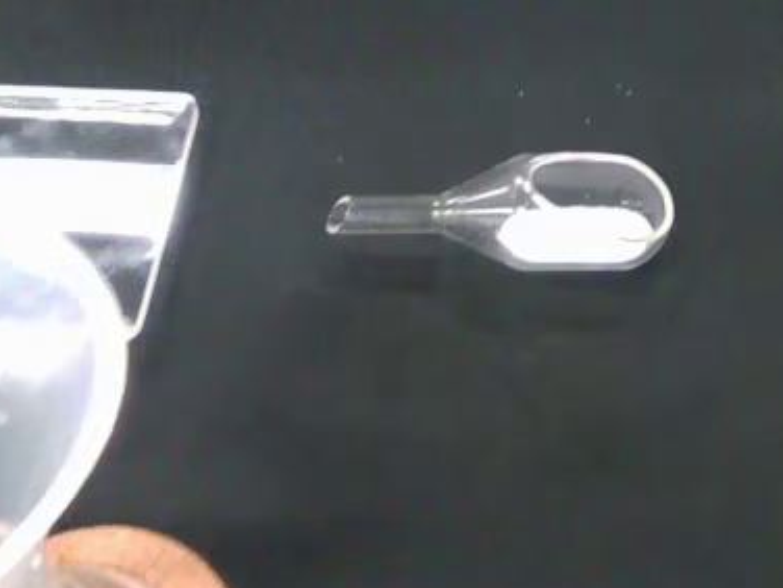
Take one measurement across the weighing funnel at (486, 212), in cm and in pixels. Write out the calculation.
Actual span ≈ 10.7 cm
Opposite edges: (332, 212), (673, 212)
Span in the image = 673 - 332 = 341 px
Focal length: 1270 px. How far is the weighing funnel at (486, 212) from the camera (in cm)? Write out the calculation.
Depth = focal length * actual span / span in the image = 1270 * 10.7 / 341 = 39.9 cm
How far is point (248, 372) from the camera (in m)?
0.384
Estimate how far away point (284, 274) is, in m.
0.401
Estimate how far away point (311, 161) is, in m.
0.424
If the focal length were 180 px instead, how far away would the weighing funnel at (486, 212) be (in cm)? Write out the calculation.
Depth = focal length * actual span / span in the image = 180 * 10.7 / 341 = 5.6 cm
